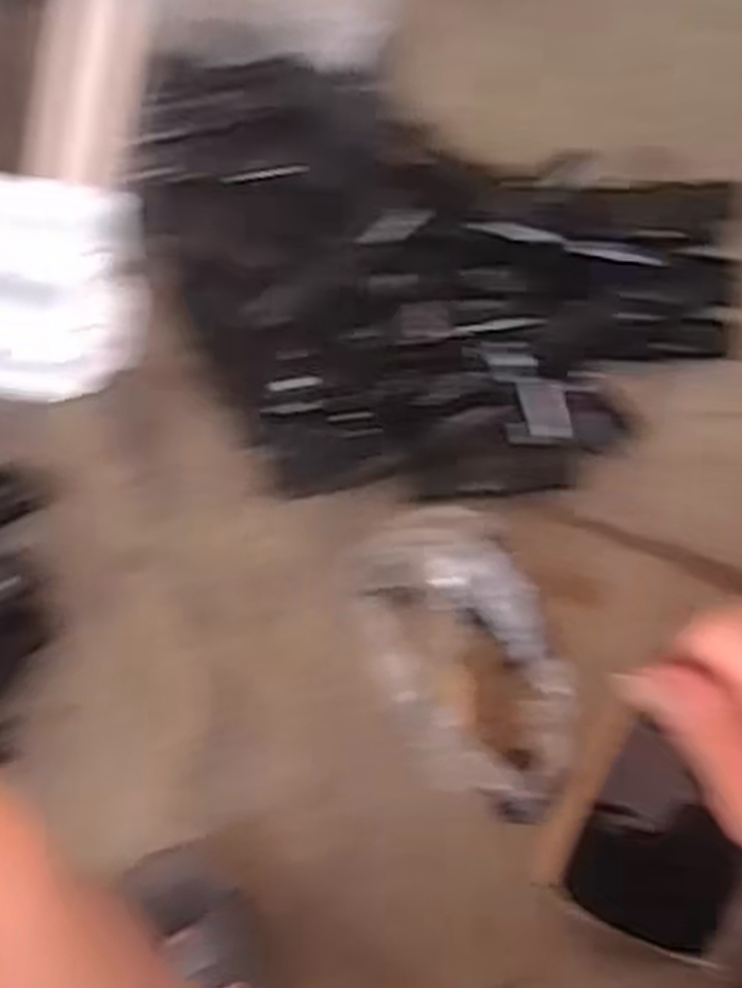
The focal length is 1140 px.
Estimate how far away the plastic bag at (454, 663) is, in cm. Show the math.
Opposite edges: (400, 513), (536, 821)
Real span: about 23.6 cm
Span in pixels = sqrt((536 - 400)^2 + (821 - 513)^2) = 337 px
Distance = focal length * real span / span in pixels = 1140 * 23.6 / 337 = 79.8 cm
